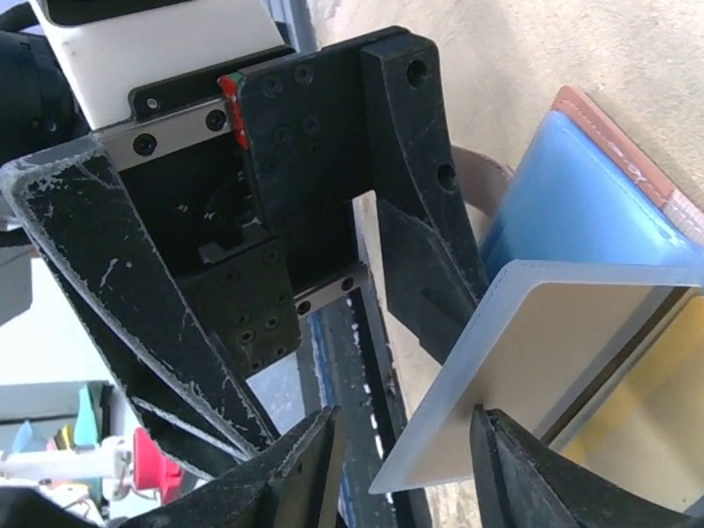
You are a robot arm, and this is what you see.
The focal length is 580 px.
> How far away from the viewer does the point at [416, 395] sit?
Looks like 11.4 inches.
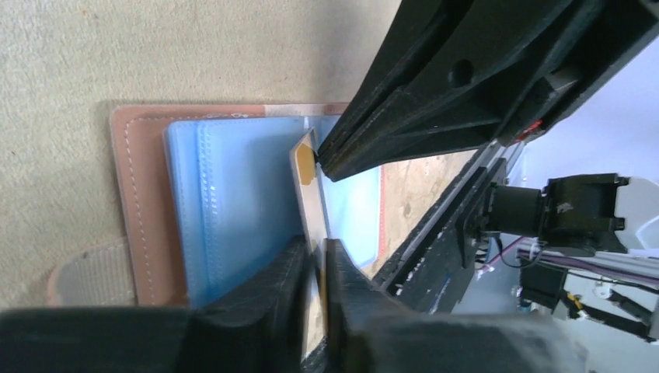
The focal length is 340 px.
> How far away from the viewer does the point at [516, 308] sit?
Looks like 33.0 inches.
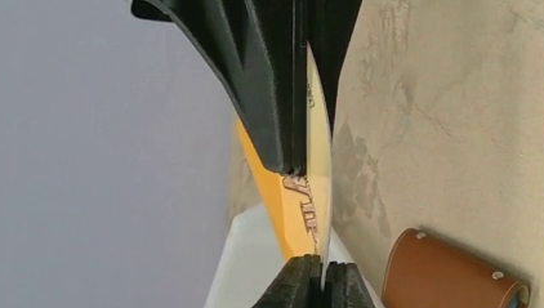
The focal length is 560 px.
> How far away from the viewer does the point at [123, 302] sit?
Looks like 26.7 inches.
